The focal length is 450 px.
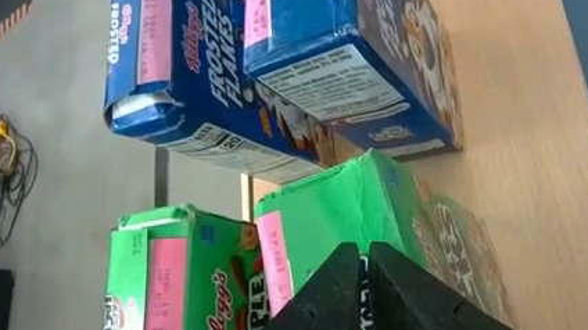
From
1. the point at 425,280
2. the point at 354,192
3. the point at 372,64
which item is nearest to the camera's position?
the point at 425,280

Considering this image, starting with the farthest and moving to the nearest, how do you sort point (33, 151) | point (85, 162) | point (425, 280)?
point (33, 151)
point (85, 162)
point (425, 280)

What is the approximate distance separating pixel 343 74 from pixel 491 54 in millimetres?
119

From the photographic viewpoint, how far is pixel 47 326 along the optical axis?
1859mm

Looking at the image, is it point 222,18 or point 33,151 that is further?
point 33,151

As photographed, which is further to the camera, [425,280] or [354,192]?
[354,192]

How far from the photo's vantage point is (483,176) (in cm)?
21.3

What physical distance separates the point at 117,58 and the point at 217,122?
4.5 centimetres

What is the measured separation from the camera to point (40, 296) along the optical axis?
76.59 inches

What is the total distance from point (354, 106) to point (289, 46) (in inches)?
1.54

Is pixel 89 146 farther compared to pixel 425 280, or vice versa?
pixel 89 146

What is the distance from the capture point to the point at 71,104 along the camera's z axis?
2177 mm

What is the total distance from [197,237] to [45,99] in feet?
8.291

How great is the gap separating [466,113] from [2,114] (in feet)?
9.503

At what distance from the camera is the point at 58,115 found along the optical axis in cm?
222.1

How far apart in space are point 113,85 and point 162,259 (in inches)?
3.00

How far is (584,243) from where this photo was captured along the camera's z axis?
0.595ft

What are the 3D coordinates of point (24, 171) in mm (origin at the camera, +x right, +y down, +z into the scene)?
(-1319, 32, 2282)

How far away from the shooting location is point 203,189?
154.9 centimetres

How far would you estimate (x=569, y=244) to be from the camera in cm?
18.5

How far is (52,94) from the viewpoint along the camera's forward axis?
230.5cm

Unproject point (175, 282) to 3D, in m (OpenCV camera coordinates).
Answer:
(-0.037, 0.037, 0.142)

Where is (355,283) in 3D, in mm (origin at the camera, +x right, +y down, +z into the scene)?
(11, 21, 80)
